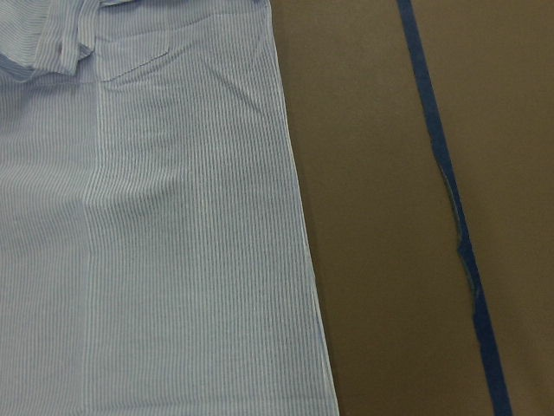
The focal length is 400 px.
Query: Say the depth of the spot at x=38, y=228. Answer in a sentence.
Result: The spot at x=38, y=228 has a depth from the camera of 28.8 centimeters.
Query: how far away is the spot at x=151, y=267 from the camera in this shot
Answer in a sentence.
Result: From the look of it, the spot at x=151, y=267 is 27.0 centimeters from the camera.
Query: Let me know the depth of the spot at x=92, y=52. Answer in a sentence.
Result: The estimated depth of the spot at x=92, y=52 from the camera is 32.1 centimeters.
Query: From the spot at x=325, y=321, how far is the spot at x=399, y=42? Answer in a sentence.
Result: A straight line from the spot at x=325, y=321 to the spot at x=399, y=42 would be 20.1 centimeters long.
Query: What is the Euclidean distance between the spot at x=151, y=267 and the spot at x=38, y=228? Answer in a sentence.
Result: The estimated distance from the spot at x=38, y=228 to the spot at x=151, y=267 is 9.3 centimeters.
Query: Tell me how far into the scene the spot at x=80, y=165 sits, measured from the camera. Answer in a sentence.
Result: The camera is separated from the spot at x=80, y=165 by 29.8 centimeters.
